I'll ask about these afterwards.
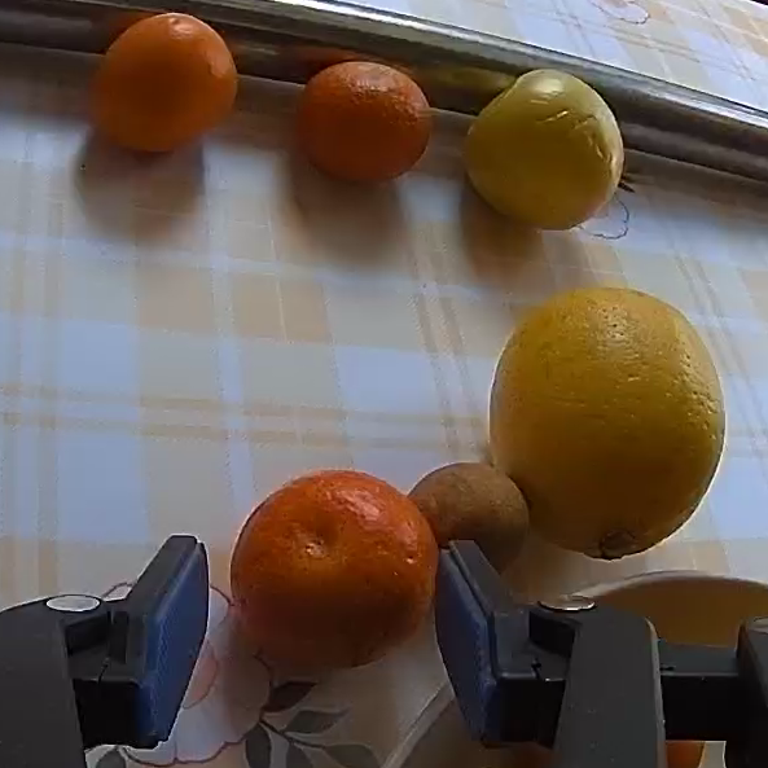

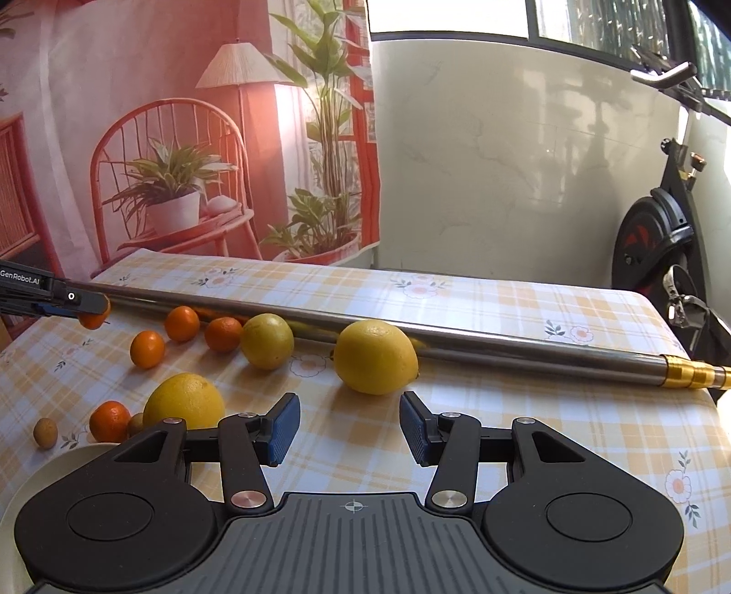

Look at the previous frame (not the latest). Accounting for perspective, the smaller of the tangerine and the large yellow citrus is the tangerine.
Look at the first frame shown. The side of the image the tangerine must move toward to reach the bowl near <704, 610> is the right.
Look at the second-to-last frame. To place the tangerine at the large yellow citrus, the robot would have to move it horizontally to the right in the image.
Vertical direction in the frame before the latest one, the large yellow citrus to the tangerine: up.
